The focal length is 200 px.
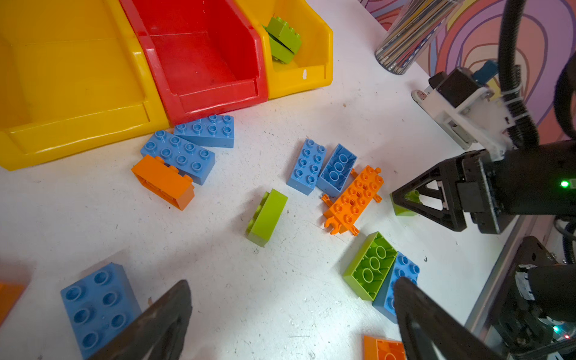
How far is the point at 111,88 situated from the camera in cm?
23.7

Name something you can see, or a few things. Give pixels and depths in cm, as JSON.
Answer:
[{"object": "inverted lime green brick", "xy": [371, 265], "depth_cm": 22.0}]

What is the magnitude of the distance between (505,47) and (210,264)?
0.916 feet

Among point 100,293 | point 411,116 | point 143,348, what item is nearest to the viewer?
point 143,348

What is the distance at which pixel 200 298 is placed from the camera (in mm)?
182

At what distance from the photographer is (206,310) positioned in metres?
0.180

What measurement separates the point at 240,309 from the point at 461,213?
232 millimetres

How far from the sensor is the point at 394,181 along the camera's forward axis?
1.029 ft

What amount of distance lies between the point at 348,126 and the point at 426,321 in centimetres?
29.9

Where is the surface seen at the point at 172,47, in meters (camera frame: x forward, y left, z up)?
(0.289, 0.165, 0.178)

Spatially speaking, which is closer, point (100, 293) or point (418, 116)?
point (100, 293)

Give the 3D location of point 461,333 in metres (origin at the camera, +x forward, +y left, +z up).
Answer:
(0.062, -0.052, -0.043)

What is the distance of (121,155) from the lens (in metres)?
0.212

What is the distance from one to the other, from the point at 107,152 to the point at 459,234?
0.469m

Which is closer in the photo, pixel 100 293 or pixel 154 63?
pixel 100 293

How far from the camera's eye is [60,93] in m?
0.217

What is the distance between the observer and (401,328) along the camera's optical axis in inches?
3.43

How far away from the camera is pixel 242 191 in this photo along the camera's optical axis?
0.235 meters
